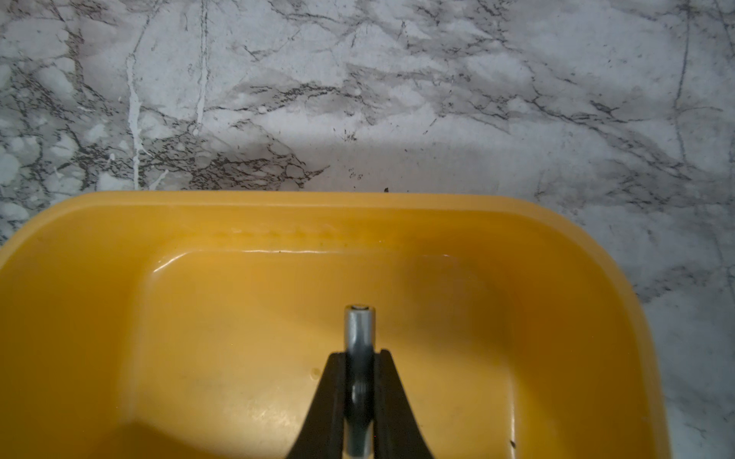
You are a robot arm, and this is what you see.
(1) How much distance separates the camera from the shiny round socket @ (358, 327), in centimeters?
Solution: About 9.0 cm
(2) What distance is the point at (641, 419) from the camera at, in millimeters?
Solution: About 84 mm
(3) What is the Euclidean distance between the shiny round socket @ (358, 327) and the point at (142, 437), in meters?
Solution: About 0.152 m
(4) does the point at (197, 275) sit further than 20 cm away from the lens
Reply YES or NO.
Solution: NO
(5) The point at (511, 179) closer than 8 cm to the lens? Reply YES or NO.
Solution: NO
